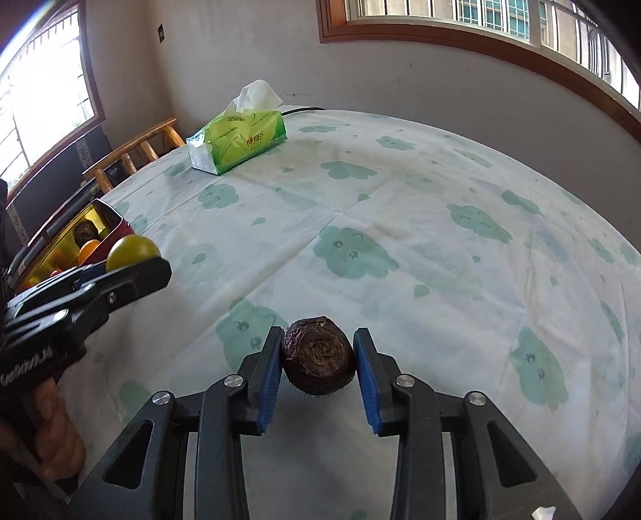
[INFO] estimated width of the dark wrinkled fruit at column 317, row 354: 3.1 cm.
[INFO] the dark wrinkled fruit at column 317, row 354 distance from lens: 9.8 cm.
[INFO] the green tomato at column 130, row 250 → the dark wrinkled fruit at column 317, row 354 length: 11.4 cm.
